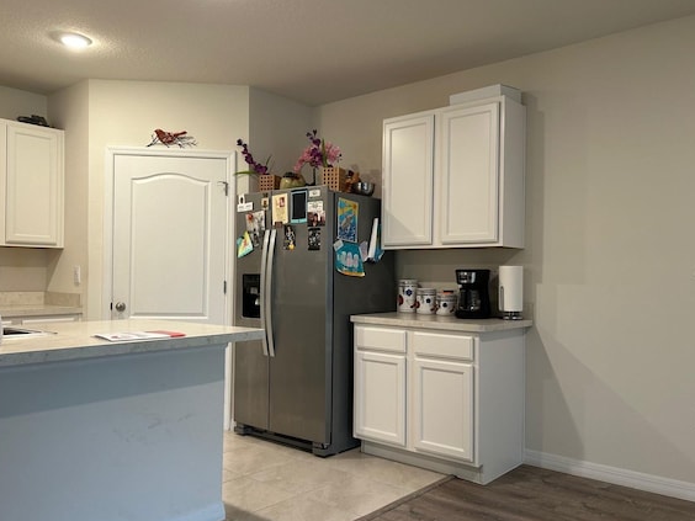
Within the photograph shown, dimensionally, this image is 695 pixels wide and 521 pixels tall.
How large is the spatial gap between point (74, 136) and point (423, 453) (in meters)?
3.33

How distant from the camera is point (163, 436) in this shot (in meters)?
2.47

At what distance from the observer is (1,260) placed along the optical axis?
178 inches

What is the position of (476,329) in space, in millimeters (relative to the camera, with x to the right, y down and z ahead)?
(682, 366, 3196)

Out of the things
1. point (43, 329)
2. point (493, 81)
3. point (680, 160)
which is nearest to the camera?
point (43, 329)

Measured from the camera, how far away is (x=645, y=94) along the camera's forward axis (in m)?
3.31

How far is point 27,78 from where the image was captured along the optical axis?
4335 mm

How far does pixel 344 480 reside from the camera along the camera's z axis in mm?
3285

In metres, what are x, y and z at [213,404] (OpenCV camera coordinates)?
(-0.59, 0.64, 2.66)

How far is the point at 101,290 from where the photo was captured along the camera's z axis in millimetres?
4216

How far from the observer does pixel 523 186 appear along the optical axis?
3670 mm

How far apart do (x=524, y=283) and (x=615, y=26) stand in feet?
4.94

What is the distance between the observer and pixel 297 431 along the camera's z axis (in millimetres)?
3839

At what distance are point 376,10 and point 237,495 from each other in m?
2.57

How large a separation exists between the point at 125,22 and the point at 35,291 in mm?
2366

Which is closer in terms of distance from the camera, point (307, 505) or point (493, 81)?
point (307, 505)

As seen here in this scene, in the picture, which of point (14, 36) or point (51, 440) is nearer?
point (51, 440)

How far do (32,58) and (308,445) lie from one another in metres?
3.06

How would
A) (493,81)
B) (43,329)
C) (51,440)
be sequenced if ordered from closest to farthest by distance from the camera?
(51,440), (43,329), (493,81)

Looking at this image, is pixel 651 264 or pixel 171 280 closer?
pixel 651 264

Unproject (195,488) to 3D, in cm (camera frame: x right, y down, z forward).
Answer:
(-66, 99, 259)

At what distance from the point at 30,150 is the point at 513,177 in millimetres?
3393

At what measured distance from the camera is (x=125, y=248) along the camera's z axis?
425 cm
